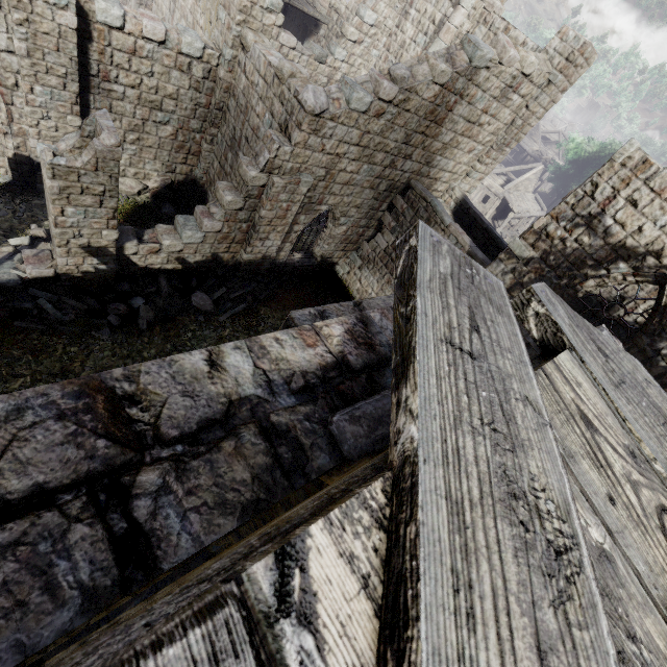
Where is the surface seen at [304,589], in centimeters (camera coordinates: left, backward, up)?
(6, -67, -52)

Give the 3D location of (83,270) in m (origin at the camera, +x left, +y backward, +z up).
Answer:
(7.03, -9.40, 1.78)

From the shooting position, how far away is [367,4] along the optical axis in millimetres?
16484

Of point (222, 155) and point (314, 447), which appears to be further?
point (222, 155)

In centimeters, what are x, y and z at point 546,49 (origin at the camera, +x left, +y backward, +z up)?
(-778, -1218, 1037)

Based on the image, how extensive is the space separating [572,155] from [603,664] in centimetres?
5939

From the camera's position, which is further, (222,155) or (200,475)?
(222,155)

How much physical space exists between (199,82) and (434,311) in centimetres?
1444

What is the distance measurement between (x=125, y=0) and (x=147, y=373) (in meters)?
28.1

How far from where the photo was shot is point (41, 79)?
371 inches

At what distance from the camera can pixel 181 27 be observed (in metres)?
10.6

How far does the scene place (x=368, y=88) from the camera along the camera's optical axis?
962 cm

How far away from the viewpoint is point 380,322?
2.21 m

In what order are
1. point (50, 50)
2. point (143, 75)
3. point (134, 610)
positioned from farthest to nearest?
point (143, 75), point (50, 50), point (134, 610)

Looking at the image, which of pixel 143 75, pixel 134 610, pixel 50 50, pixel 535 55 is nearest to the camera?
pixel 134 610

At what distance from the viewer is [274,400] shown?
4.97ft

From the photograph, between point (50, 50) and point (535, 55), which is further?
point (535, 55)

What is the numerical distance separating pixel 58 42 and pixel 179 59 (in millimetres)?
3202

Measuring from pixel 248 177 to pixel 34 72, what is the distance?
6380mm

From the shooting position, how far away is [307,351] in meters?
1.77

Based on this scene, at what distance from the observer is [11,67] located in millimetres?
9203

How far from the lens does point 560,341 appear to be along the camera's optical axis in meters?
1.74

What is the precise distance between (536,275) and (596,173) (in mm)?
2689
